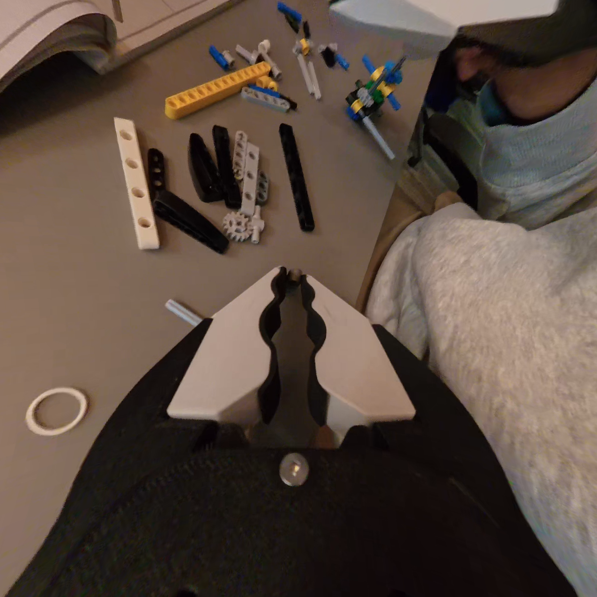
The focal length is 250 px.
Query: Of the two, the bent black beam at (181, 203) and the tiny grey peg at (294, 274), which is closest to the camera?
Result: the bent black beam
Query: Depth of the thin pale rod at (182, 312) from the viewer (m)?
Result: 0.122 m
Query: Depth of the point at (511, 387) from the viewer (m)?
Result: 0.114 m
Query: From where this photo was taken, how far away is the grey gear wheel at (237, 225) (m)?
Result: 0.149 m
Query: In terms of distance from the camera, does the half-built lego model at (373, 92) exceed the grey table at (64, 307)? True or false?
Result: true
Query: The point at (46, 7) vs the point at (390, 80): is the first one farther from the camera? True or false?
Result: false
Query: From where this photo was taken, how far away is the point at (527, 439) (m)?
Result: 0.100 m
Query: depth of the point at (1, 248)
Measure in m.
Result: 0.099 m
